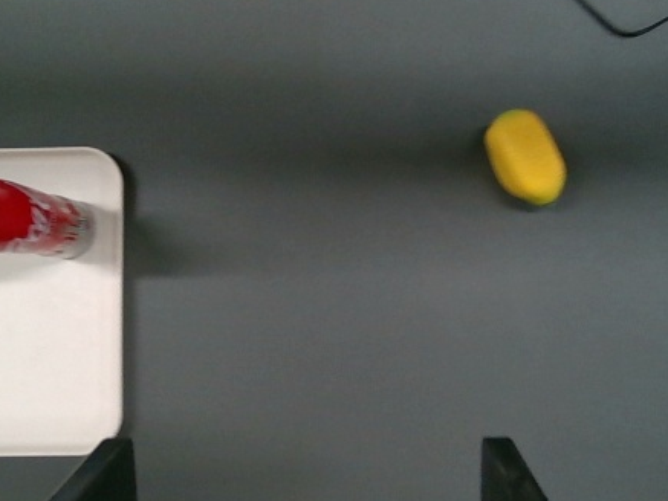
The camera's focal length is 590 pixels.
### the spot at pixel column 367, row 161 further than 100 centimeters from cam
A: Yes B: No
B: No

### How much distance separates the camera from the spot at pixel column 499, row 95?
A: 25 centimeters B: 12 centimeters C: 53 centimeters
C: 53 centimeters

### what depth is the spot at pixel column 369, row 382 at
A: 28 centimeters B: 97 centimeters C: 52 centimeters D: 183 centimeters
C: 52 centimeters

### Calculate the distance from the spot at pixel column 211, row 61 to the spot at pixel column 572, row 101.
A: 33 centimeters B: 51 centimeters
A: 33 centimeters

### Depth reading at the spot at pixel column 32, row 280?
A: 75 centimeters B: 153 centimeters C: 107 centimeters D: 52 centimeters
D: 52 centimeters

